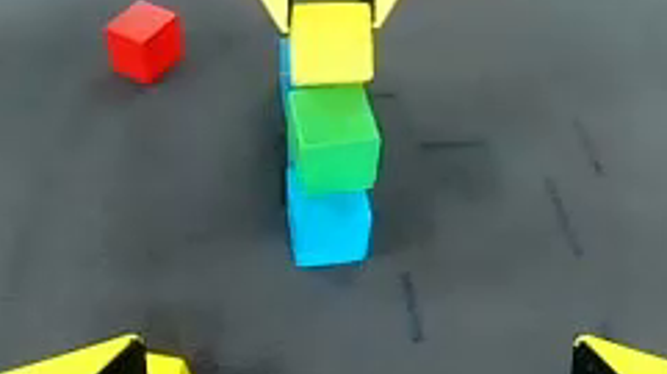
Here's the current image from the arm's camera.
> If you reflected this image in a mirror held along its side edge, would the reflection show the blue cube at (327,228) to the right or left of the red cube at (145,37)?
left
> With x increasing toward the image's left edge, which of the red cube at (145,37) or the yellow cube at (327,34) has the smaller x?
the yellow cube
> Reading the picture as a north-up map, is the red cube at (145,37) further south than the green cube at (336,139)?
no
